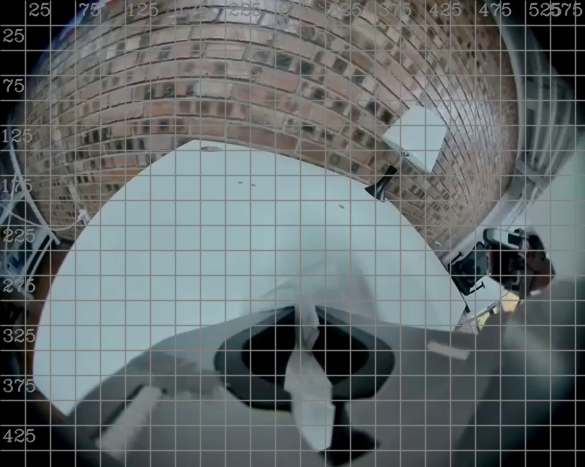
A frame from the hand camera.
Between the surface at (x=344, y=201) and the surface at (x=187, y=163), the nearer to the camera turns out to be the surface at (x=187, y=163).
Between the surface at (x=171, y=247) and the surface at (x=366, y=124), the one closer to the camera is the surface at (x=171, y=247).
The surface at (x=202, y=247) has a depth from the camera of 12.8cm.
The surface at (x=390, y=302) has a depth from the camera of 15.8cm.
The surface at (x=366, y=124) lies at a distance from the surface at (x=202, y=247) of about 60.9cm.
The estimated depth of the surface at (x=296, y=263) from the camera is 15.5cm.
